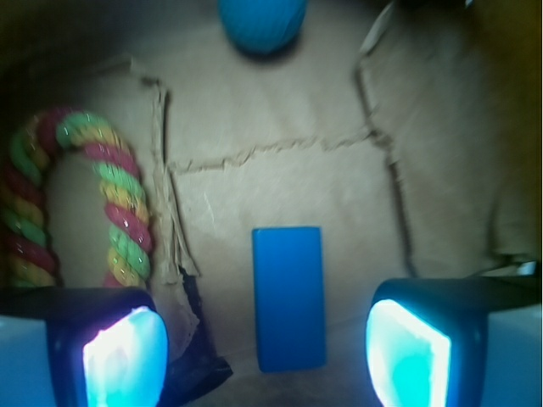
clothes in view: No
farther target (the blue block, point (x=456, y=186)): Point (x=456, y=186)
